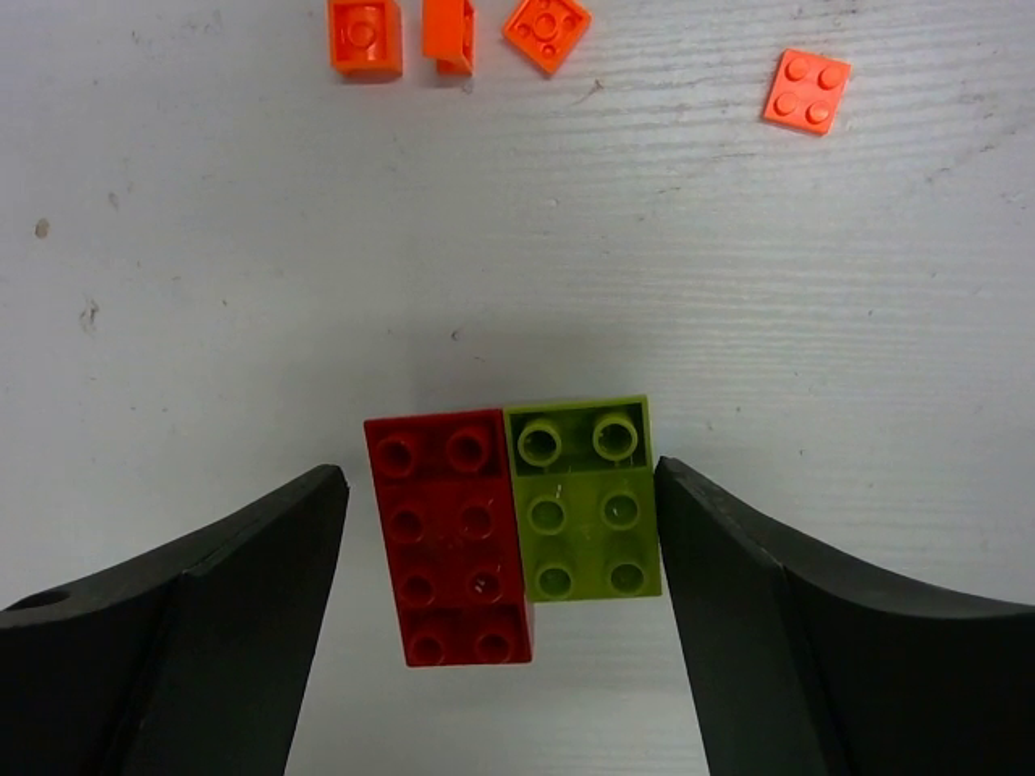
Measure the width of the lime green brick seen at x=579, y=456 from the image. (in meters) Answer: It measures about 0.030 m.
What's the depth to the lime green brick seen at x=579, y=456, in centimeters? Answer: I'd say 14.0 cm.
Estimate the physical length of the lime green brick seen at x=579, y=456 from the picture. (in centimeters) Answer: around 4.5 cm
